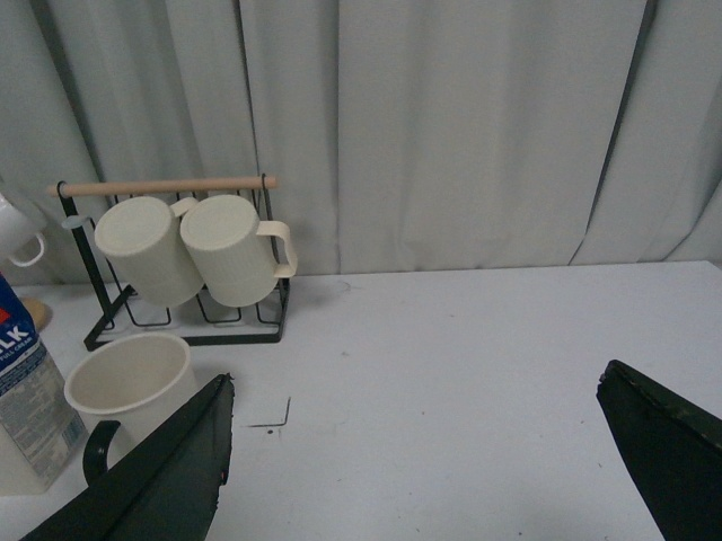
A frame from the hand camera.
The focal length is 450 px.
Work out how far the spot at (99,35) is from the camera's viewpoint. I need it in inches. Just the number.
17.3
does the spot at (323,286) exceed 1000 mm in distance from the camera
no
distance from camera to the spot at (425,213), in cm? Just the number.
58.7
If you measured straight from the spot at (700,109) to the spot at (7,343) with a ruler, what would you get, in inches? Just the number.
27.8
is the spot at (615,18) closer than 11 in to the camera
no
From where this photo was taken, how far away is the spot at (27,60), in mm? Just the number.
464
